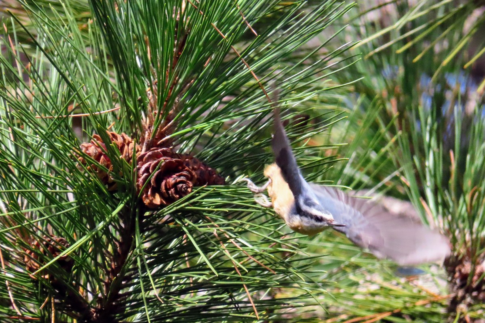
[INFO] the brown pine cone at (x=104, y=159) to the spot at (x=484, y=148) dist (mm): 319
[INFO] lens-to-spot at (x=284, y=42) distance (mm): 416
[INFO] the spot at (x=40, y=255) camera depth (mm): 396
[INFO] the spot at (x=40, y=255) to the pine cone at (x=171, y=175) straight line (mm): 84
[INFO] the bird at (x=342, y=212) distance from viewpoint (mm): 475
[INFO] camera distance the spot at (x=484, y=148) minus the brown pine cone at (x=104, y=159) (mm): 172
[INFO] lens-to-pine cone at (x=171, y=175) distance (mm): 398
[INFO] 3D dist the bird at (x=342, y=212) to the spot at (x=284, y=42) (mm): 125
